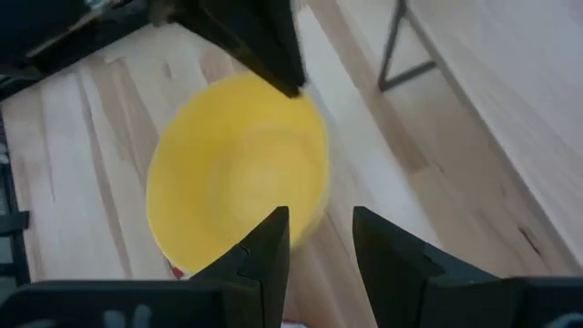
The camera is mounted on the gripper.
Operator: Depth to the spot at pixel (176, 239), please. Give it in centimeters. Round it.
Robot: Roughly 17 centimeters
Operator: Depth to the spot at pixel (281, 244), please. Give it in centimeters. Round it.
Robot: Roughly 8 centimeters
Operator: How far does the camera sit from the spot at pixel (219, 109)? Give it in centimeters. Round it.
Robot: Roughly 19 centimeters
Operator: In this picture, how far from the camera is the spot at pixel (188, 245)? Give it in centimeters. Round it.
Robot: Roughly 17 centimeters
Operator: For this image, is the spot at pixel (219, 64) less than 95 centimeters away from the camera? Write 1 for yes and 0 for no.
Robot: 1
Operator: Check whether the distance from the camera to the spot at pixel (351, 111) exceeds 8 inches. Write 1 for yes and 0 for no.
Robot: 1
